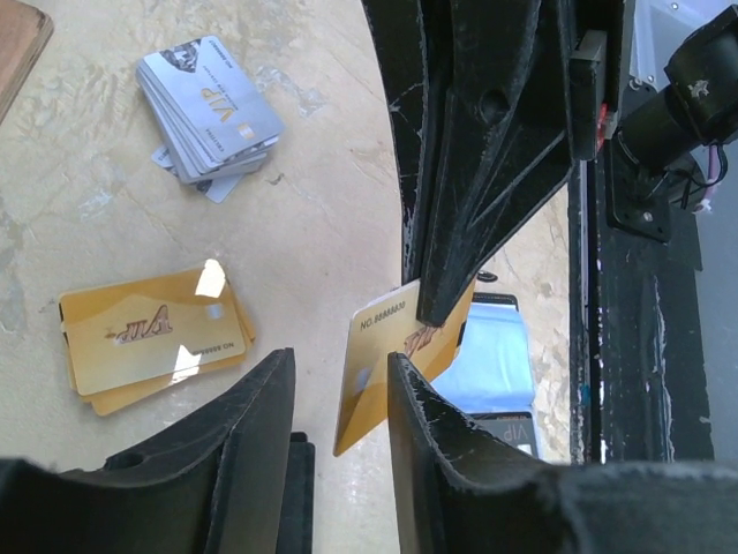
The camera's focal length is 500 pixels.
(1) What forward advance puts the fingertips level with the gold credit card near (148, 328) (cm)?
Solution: 7.8
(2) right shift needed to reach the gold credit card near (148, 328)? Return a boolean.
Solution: False
